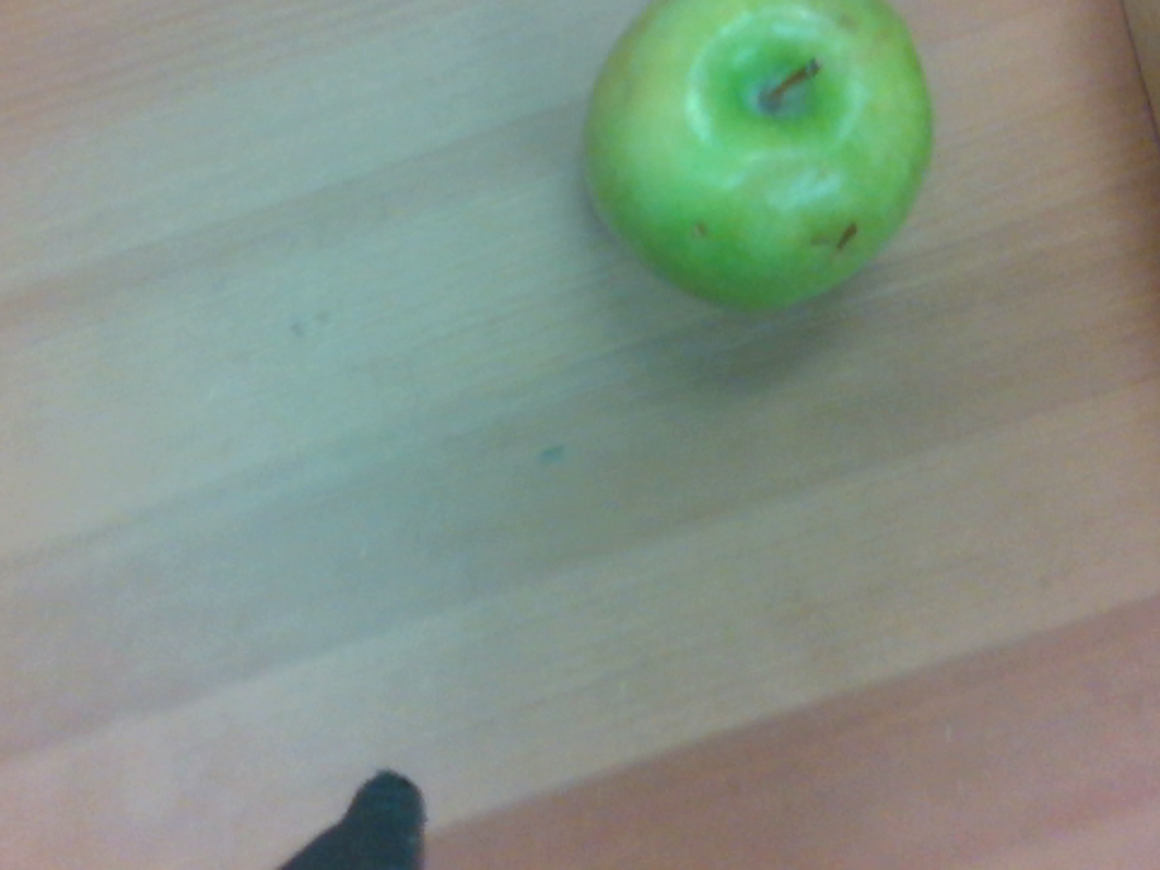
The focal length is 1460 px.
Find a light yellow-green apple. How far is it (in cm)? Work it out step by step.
Pixel: (760, 131)
Endpoints: (642, 17), (884, 242)
Apparent size = sqrt((884 - 642)^2 + (242 - 17)^2) = 330 px
Real size: about 6.5 cm
Depth = focal length * real size / apparent size = 1460 * 6.5 / 330 = 28.8 cm
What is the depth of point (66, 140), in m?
0.337
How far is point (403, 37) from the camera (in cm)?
33.7
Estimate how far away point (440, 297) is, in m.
0.334
